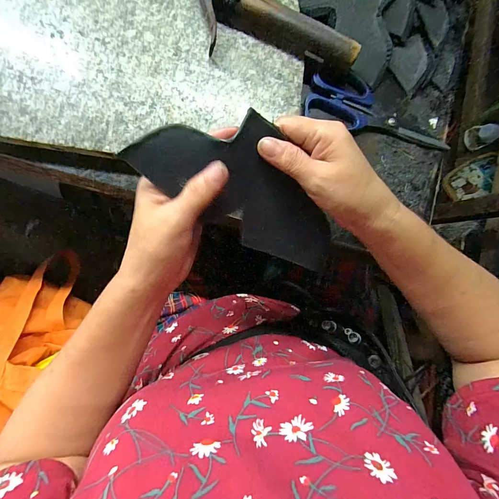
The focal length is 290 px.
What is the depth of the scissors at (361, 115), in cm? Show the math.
Edges: (305, 97), (449, 148)
Actual size across the line of sight: about 18.8 cm
Apparent size = sqrt((449 - 305)^2 + (148 - 97)^2) = 153 px
Depth = focal length * actual size / apparent size = 290 * 18.8 / 153 = 35.6 cm
